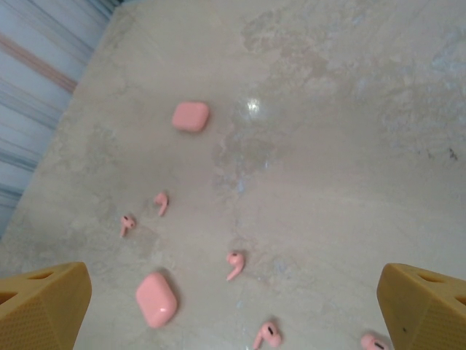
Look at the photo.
Input: To get to the closed case seen at column 156, row 299, must the earbuds move right or left in the picture?
Output: left
Input: Would the gripper's fingertips be past the closed case seen at column 156, row 299 after a 30 cm push forward? Answer yes or no.
Output: yes
